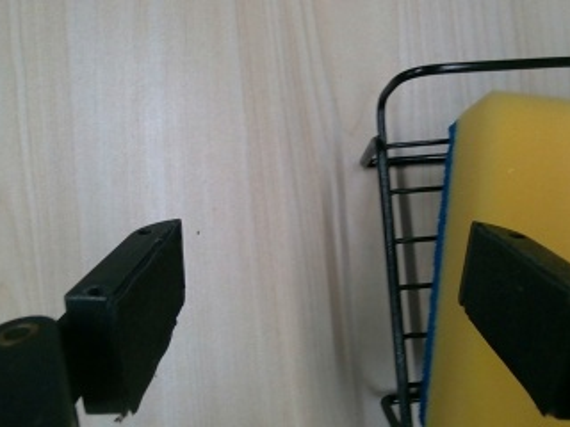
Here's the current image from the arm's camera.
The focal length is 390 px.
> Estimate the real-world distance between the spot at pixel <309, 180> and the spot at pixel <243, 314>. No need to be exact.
0.07 meters
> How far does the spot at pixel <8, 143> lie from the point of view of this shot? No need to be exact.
0.19 meters
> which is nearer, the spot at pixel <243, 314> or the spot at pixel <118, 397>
the spot at pixel <118, 397>
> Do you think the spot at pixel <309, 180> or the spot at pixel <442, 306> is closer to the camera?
the spot at pixel <442, 306>
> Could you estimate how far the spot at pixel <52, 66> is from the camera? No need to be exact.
0.19 meters
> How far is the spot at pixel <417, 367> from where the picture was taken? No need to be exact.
0.17 meters
